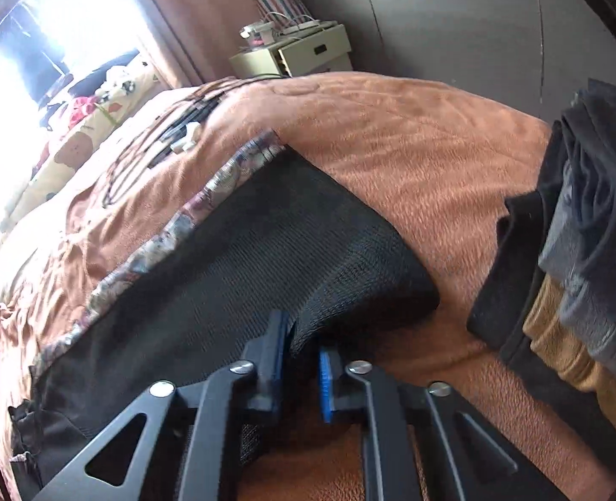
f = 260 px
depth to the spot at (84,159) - 93.4 cm
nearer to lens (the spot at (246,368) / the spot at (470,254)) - the spot at (246,368)
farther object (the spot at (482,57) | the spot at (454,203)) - the spot at (482,57)
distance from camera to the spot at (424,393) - 6.6 cm
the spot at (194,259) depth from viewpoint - 18.0 cm
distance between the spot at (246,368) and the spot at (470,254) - 12.6 cm
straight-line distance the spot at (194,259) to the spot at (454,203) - 17.9 cm
